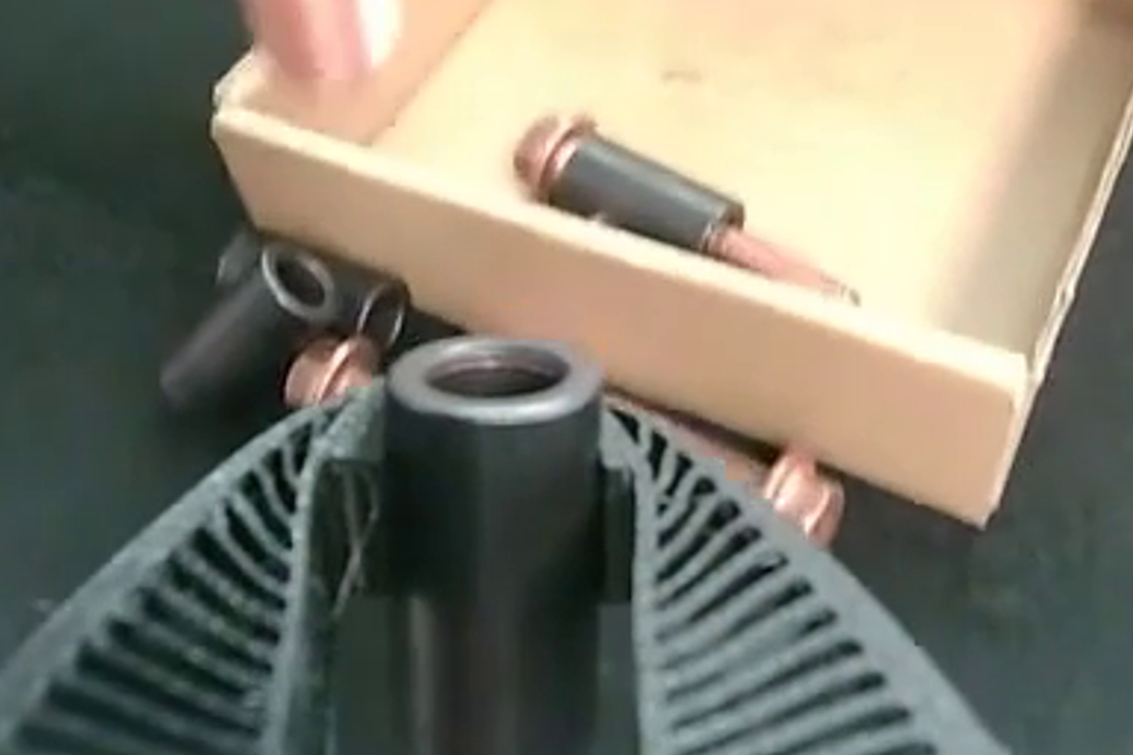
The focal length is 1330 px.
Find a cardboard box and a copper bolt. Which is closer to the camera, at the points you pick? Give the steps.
Cardboard box: at (874, 7), depth ≈ 31.4 cm
Copper bolt: at (323, 361), depth ≈ 23.6 cm
Comparison: 23.6 < 31.4
Answer: copper bolt
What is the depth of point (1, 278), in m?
0.277
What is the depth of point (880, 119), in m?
0.289
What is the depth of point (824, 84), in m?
0.298
